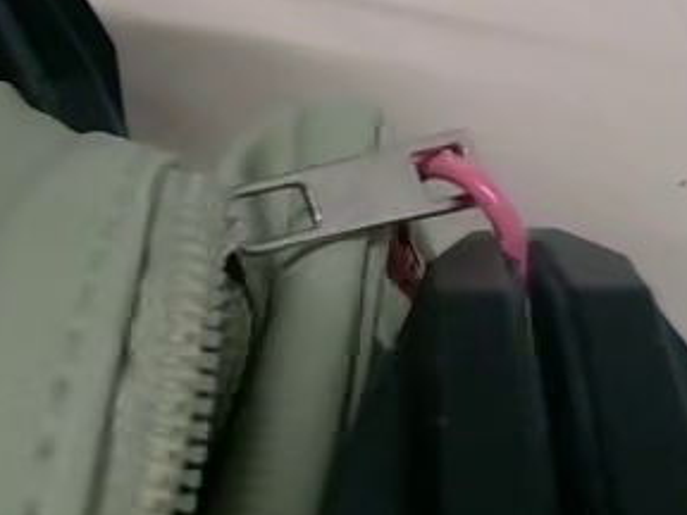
### Relative to the camera, is the point at (339, 53) farther off than the point at (13, 122)?
Yes

### What depth would a depth sensor at the camera report for the point at (177, 337)?
Approx. 7.4 cm

### what depth is the point at (268, 315) at
Approx. 9.6 cm

### Is the point at (652, 87) at less than 20 cm from the camera?
No

